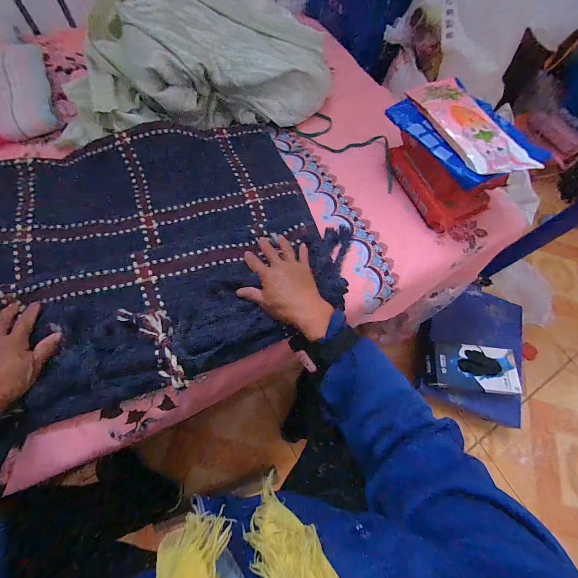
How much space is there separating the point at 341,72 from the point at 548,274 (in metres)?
1.056

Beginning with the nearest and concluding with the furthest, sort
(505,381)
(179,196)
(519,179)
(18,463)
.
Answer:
1. (18,463)
2. (179,196)
3. (505,381)
4. (519,179)

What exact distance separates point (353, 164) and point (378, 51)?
1.748 feet

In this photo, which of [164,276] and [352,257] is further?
[352,257]

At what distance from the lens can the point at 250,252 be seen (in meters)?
0.446

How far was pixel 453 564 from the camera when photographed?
33.6 centimetres

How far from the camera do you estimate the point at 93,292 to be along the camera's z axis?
0.398m

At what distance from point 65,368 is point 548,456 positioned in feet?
4.040

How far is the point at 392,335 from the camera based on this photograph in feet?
2.791

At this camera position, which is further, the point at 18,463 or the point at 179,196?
the point at 179,196

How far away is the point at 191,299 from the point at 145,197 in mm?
222

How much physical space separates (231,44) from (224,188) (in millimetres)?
284

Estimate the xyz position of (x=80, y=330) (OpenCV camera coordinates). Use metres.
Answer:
(-0.291, 0.058, 0.379)

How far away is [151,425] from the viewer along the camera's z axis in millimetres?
407

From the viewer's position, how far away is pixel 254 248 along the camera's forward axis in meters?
0.450

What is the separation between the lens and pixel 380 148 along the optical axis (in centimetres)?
57.9

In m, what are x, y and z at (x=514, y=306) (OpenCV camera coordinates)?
(0.744, 0.057, 0.894)

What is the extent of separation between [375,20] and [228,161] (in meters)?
0.673

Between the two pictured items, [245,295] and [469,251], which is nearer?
[245,295]

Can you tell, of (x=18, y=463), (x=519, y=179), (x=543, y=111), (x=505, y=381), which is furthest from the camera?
(x=543, y=111)

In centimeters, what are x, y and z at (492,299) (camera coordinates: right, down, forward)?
(66.7, 3.5, 88.8)

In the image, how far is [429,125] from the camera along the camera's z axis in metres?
0.470

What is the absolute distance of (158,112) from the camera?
551 millimetres
